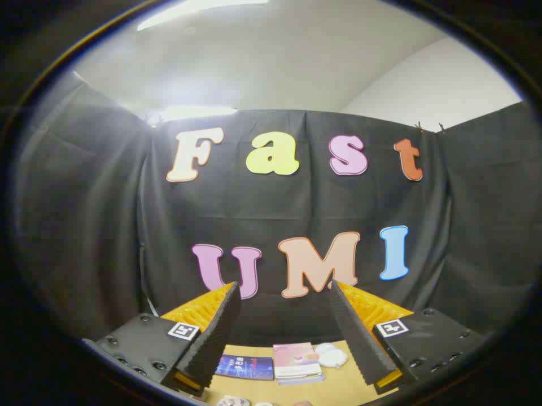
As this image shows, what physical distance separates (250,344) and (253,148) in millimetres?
1139

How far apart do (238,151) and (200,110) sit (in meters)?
0.999

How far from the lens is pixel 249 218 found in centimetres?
78.8

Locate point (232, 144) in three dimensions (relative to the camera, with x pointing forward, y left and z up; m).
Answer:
(0.903, 0.202, 0.346)

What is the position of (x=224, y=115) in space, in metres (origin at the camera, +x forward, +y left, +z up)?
(0.965, 0.284, 0.592)

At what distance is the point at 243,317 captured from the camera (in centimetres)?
69.3

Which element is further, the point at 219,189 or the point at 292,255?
the point at 219,189

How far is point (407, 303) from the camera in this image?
25.36 inches

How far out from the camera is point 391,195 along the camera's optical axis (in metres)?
0.762

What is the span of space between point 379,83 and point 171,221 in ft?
7.480

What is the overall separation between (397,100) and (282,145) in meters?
1.252

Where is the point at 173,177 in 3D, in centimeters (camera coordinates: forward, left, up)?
(87.0, 51.2, 15.7)

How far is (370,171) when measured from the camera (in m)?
0.807

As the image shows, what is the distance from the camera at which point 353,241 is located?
0.728 m

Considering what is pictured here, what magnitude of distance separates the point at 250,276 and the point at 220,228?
0.272 metres

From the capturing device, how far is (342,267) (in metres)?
0.706

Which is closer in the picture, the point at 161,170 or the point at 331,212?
the point at 331,212

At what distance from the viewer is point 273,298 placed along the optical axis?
2.317ft

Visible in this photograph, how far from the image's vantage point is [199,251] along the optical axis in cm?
77.1

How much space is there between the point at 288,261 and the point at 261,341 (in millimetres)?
519

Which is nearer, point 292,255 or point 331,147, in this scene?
point 292,255
